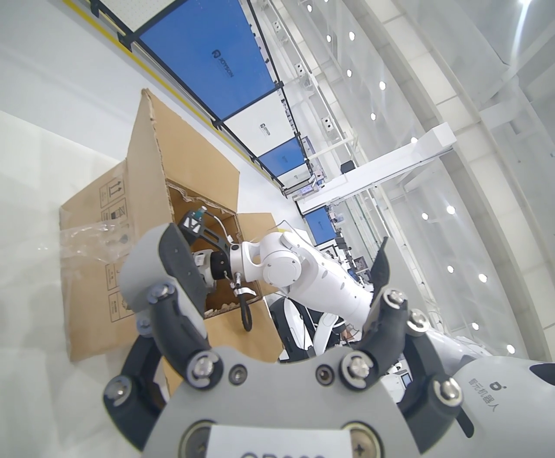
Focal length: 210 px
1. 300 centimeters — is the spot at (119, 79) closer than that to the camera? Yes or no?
yes
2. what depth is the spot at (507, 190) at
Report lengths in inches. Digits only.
216
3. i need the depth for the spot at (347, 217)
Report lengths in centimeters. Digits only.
917
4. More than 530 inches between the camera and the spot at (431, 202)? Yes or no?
no
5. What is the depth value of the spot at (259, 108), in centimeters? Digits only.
309
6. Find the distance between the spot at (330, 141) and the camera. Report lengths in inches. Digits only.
332
